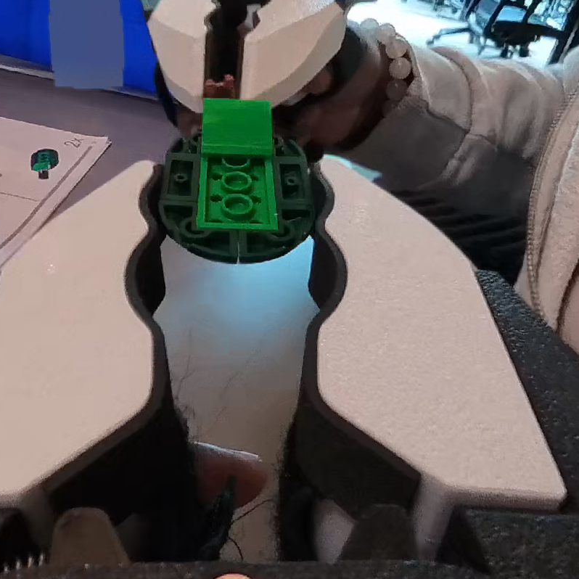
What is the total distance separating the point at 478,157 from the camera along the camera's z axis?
327 millimetres

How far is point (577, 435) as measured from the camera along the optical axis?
2.95 inches

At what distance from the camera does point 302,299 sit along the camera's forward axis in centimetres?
29.1

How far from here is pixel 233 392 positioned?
23.2 cm

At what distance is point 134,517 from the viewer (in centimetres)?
18.0

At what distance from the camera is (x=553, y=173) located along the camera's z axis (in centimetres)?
26.3

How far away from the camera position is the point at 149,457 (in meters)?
0.07

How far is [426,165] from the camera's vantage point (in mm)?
332
